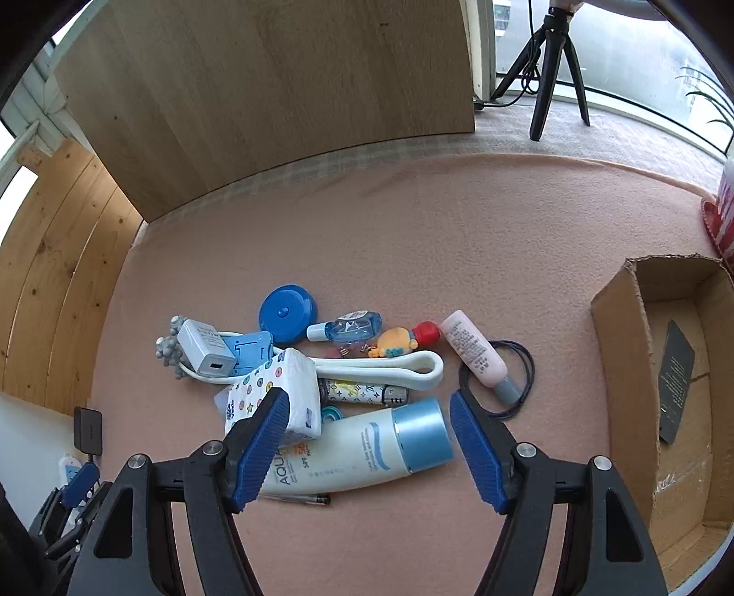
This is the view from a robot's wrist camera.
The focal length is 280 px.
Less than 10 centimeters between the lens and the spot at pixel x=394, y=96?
nope
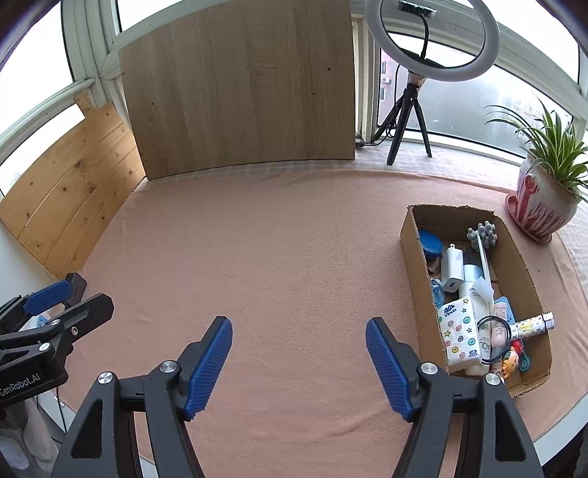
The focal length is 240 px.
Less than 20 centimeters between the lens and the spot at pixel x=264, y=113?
nope
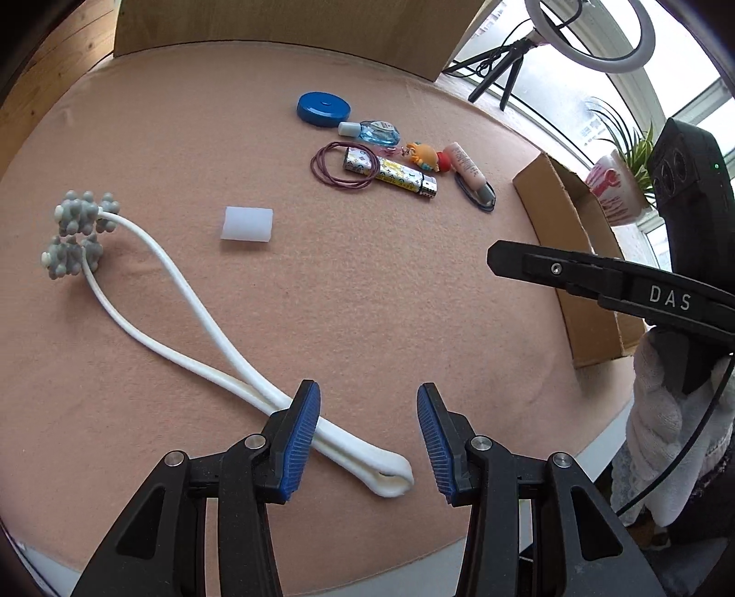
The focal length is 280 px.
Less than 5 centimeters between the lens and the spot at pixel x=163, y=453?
nope
